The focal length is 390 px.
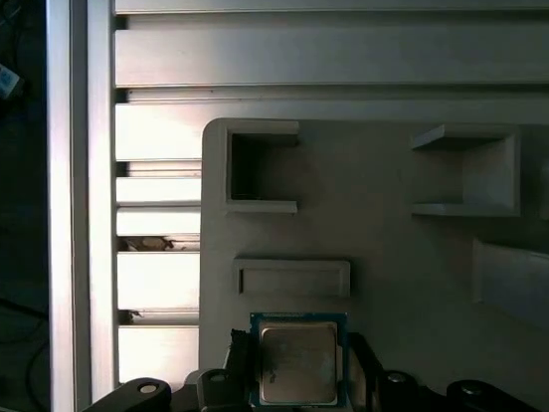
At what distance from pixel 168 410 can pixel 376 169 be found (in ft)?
0.483

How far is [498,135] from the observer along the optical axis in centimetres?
16.5

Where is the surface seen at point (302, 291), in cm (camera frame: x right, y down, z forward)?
(1.4, 4.2, 19.5)

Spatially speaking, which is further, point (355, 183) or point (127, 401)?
point (355, 183)

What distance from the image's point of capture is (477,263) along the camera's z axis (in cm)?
20.2

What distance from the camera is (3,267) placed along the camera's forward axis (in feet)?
3.433

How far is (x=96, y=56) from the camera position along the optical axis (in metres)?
0.208

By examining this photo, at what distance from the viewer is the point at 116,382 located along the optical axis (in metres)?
0.213

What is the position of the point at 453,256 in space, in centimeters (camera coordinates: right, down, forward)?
(9.2, 2.6, 20.4)

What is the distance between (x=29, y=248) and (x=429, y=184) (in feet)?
3.695

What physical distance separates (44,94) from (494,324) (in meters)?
1.168

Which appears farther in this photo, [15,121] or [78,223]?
[15,121]

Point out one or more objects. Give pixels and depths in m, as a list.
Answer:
- cpu [298, 362]: 0.148 m

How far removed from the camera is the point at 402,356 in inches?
8.09

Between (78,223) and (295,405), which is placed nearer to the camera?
(295,405)

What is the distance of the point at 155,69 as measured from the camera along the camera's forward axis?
0.684 ft

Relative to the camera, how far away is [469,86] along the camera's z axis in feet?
0.685
